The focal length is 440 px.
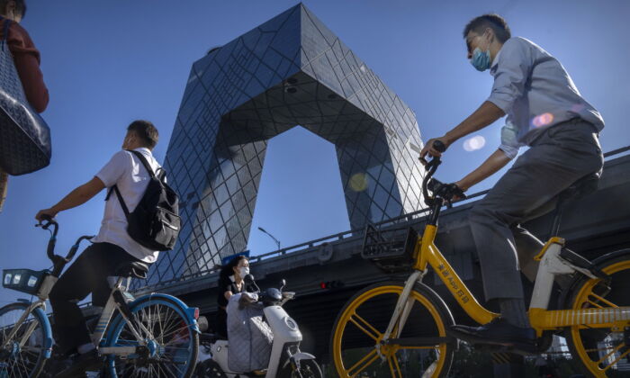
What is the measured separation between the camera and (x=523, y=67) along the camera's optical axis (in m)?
2.76

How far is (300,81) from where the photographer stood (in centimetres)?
4278

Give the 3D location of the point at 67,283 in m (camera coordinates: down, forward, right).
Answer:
(0.69, 3.22, -1.82)

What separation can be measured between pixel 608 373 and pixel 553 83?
68.3 inches

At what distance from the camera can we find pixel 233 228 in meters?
50.4

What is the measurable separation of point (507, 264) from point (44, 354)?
11.1 ft

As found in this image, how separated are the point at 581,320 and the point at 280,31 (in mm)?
49027

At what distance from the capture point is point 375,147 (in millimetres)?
53125

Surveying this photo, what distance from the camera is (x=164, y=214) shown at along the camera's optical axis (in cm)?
327

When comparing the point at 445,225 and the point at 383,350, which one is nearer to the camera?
the point at 383,350

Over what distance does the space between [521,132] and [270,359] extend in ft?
9.28

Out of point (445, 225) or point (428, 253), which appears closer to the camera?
point (428, 253)

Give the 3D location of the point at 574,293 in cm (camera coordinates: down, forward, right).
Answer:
(60, 251, 148)

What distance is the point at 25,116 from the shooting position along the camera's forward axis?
2.04m

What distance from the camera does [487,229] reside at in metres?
2.68

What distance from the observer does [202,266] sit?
4616 centimetres

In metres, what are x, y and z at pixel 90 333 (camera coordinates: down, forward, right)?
(1.11, 3.38, -1.72)

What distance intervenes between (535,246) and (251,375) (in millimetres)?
2814

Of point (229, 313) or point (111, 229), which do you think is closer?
point (111, 229)

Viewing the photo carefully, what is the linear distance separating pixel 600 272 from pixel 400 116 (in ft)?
193

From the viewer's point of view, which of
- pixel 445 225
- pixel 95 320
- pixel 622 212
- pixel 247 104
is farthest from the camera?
pixel 247 104

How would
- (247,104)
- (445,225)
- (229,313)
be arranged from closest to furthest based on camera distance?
(229,313) → (445,225) → (247,104)

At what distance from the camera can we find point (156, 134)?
12.3ft
